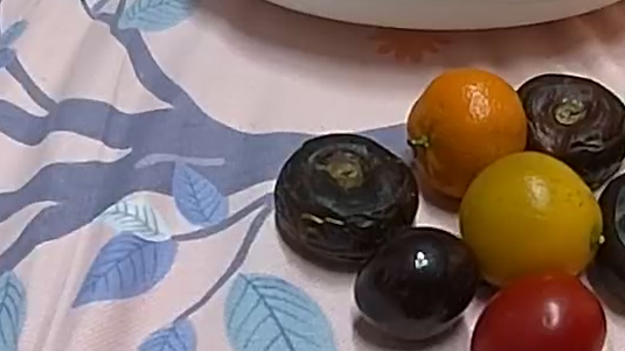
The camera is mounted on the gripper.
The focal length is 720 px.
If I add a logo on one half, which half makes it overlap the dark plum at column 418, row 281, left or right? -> Right
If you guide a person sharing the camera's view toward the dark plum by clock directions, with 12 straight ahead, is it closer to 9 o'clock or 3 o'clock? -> 3 o'clock
